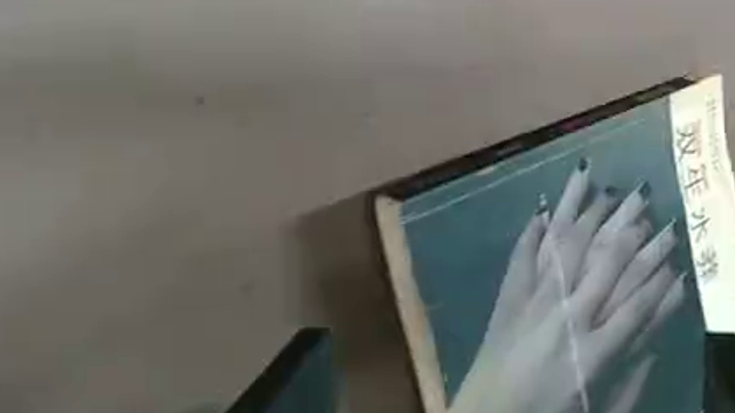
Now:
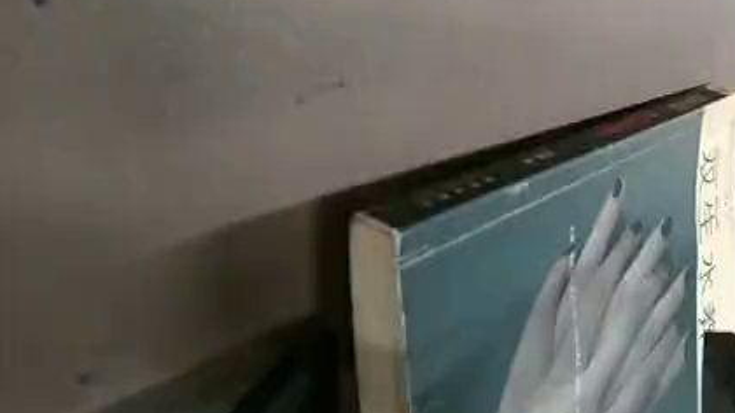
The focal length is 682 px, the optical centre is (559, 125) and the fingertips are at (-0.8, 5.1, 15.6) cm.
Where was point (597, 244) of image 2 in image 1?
[570, 205]
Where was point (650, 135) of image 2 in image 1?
[610, 122]
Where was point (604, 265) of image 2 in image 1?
[580, 219]
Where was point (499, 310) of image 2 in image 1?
[485, 249]
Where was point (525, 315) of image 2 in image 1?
[508, 253]
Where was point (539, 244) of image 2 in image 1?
[514, 206]
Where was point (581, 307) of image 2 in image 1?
[561, 249]
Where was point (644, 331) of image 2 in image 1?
[632, 268]
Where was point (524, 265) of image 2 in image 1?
[502, 220]
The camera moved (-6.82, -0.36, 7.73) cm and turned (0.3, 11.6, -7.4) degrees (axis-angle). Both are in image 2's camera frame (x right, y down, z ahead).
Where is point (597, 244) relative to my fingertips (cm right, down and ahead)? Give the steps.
Match in image 1: (570, 205)
Lens distortion: small
Corrected for the turn = (570, 205) rotated by (-0.3, -11.6, 7.4) degrees = (420, 202)
Disparity in x = 420 - 597 = -177 px
Pixels from centre = 420 - 559 = -139 px
Depth = (focal length * move right - pixels from centre * move ahead) / disparity = (682 * (-6.82) - (-139) * 7.73) / (-177) = (-4651.24 - (-1074.47)) / (-177) = -3576.77 / (-177) = 20.2 cm
Right of the camera = (x - centre x) * depth / focal length = (597 - 559) * 20.2 / 682 = 1.1 cm
Down from the camera = (y - centre y) * depth / focal length = (244 - 125) * 20.2 / 682 = 3.5 cm
Offset = (right, down, depth) - fingertips = (1.1, 3.5, 20.2) - (-0.8, 5.1, 15.6) = (1.9, -1.6, 4.6) cm
Between the fingers? no
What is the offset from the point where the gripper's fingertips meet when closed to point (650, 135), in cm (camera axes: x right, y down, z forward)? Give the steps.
Match in image 1: (610, 122)
Lens distortion: small
Corrected for the turn = (610, 122) rotated by (-0.3, -11.6, 7.4) degrees = (471, 123)
Disparity in x = 471 - 650 = -179 px
Pixels from centre = 471 - 559 = -88 px
Depth = (focal length * move right - pixels from centre * move ahead) / disparity = (682 * (-6.82) - (-88) * 7.73) / (-179) = (-4651.24 - (-680.24)) / (-179) = -3971 / (-179) = 22.2 cm
Right of the camera = (x - centre x) * depth / focal length = (650 - 559) * 22.2 / 682 = 3.0 cm
Down from the camera = (y - centre y) * depth / focal length = (135 - 125) * 22.2 / 682 = 0.3 cm
Offset = (right, down, depth) - fingertips = (3.0, 0.3, 22.2) - (-0.8, 5.1, 15.6) = (3.8, -4.8, 6.6) cm
Between the fingers? no
